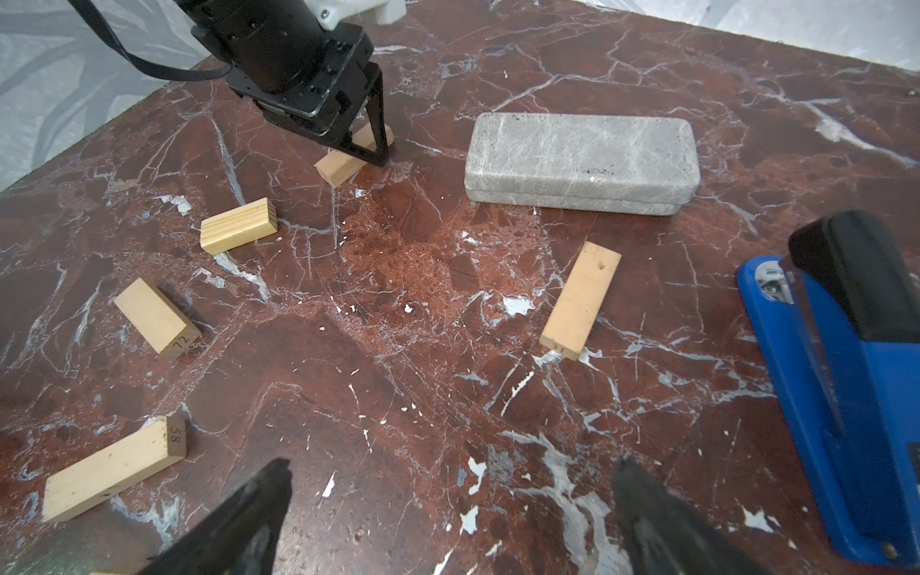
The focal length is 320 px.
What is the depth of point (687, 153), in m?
0.225
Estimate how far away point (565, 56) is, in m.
0.351
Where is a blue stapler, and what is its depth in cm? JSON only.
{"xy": [832, 302], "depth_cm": 15.8}
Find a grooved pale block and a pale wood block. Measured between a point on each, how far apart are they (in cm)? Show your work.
Grooved pale block: at (337, 166), depth: about 29.9 cm
Pale wood block: at (142, 454), depth: about 20.0 cm
Offset across the image: about 21.9 cm
Depth offset = 29.9 - 20.0 = 9.9 cm
Distance = sqrt(offset across the image^2 + depth offset^2) = sqrt(21.9^2 + 9.9^2) = 24.0 cm
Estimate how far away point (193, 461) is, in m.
0.208
